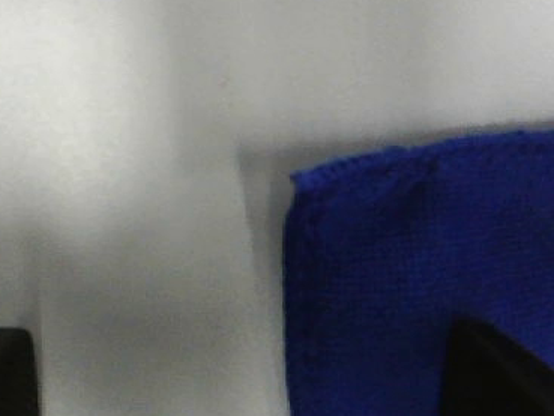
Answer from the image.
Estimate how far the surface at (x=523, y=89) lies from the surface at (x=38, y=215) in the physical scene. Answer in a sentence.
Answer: They're about 8.3 cm apart.
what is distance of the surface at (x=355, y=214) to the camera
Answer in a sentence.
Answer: The depth is 12.4 cm.
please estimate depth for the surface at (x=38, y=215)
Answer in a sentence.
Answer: The surface at (x=38, y=215) sits about 12.1 cm away.
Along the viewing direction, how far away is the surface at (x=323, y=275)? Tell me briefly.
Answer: 12.7 cm.
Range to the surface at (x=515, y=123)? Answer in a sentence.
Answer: It's about 12.8 cm away.
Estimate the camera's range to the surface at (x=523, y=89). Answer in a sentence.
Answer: I'd estimate 12.6 cm.
